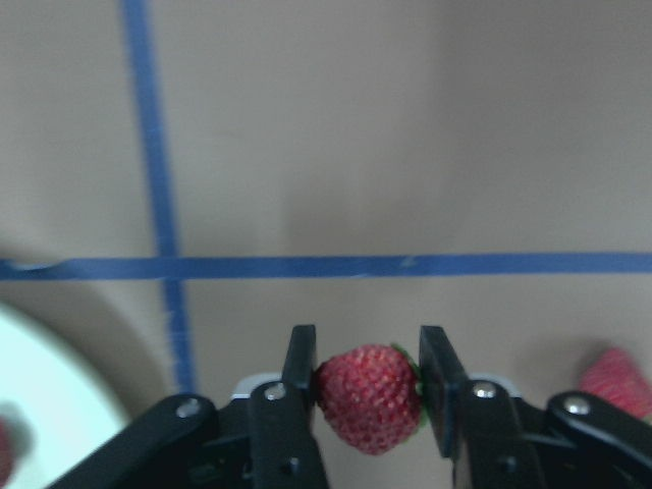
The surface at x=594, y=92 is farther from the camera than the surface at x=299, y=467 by 4 in.
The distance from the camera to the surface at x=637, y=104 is 7 in.
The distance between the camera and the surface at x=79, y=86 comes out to 7 in.
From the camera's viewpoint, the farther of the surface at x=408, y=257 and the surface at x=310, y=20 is the surface at x=408, y=257.
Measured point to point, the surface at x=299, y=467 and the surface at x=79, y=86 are 6 in apart.
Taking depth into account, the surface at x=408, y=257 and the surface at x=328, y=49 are 3 in apart.
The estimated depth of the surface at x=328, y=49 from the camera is 7 in.
